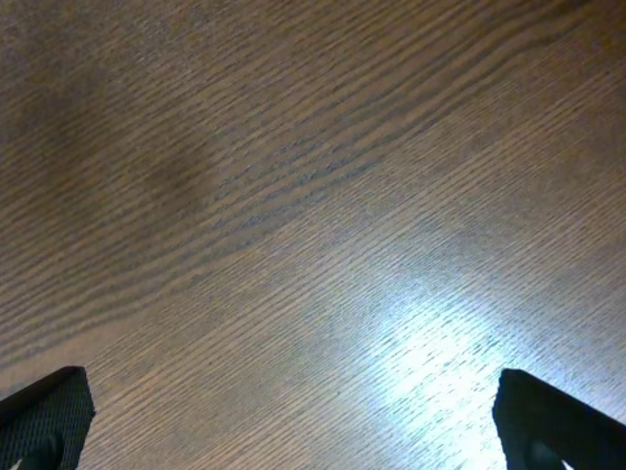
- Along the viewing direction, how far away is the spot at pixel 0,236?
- Looks like 15.7 cm.
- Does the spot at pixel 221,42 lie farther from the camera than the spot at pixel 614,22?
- No.
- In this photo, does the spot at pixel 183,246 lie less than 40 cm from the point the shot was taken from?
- Yes.
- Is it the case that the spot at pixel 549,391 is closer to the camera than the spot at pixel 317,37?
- Yes.
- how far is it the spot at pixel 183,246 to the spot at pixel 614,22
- 23.1 cm
